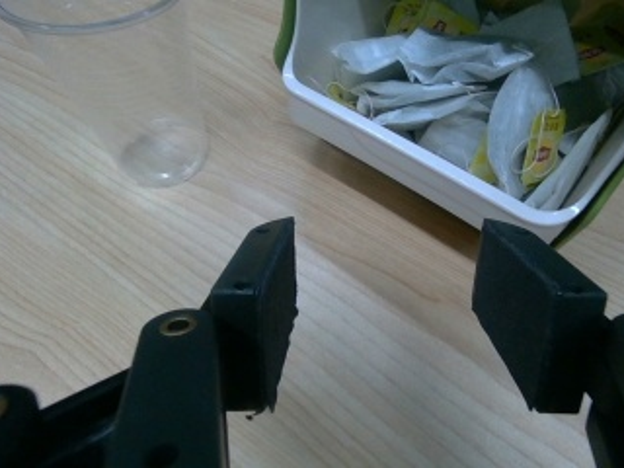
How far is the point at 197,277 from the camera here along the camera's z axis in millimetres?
200

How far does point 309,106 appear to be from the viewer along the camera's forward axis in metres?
0.18

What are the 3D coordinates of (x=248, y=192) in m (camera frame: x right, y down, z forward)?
(-0.033, -0.022, 0.229)

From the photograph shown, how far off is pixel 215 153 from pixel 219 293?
0.19 m

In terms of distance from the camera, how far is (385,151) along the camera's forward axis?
16.4cm

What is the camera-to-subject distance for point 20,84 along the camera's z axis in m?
0.28

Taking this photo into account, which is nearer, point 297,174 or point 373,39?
point 373,39

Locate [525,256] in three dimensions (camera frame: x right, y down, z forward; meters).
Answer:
(0.043, 0.004, 0.081)

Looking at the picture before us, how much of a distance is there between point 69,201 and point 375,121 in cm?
16.2

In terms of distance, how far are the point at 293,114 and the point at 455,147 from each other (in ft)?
0.25

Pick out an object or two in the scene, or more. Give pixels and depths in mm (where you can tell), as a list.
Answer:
- tea bags (478, 96): 182 mm
- clear plastic cup (117, 88)

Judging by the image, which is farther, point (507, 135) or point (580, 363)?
point (507, 135)

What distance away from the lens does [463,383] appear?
0.17 m

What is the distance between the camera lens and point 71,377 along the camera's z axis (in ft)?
0.57

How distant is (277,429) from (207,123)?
0.589 ft

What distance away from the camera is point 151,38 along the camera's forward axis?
0.531 feet

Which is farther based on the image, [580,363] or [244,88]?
[244,88]

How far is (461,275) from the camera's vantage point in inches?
7.78
